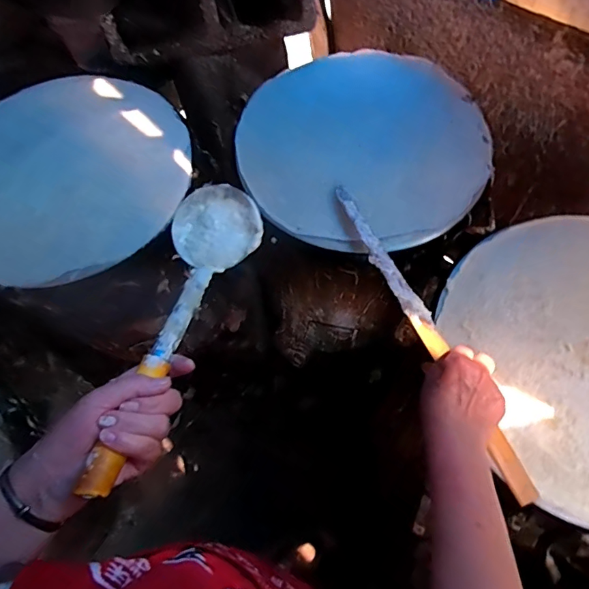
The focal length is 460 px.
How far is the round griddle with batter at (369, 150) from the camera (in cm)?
69.8
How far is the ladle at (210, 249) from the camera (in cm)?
43.5
